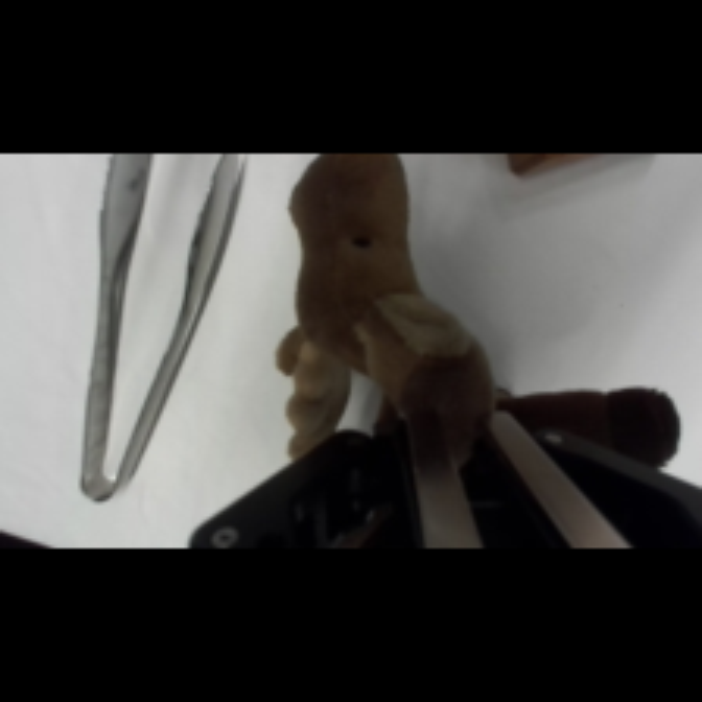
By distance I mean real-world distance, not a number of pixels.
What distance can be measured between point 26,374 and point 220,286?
0.459 feet

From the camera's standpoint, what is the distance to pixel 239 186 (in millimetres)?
219

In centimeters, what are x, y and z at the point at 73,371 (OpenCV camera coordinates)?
(-17.8, 1.0, 24.2)

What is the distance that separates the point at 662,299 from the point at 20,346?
0.402 metres

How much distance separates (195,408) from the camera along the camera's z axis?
0.816 ft

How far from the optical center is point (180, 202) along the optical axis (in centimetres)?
22.1

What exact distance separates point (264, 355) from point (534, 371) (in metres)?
0.173

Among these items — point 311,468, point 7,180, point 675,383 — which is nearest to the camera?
point 311,468

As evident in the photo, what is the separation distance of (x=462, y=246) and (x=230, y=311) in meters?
0.147

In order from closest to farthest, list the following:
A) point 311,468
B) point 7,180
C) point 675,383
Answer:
point 311,468
point 7,180
point 675,383

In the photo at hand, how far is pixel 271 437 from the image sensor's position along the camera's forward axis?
0.253 m

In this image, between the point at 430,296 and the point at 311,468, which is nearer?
the point at 311,468

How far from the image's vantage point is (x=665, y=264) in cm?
23.0

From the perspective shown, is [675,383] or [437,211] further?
[675,383]

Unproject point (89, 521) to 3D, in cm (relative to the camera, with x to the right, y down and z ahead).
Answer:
(-18.5, 11.7, 26.6)

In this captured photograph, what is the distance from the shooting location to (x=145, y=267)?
0.229 metres

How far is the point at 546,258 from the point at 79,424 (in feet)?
1.038

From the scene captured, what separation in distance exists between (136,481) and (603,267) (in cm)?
33.3

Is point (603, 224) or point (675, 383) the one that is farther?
point (675, 383)

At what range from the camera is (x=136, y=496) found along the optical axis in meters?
0.262

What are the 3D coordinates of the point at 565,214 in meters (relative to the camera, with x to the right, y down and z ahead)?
(0.126, -0.084, 0.224)

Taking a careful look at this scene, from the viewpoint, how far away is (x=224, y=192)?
8.65 inches

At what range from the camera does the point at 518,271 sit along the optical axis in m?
0.231
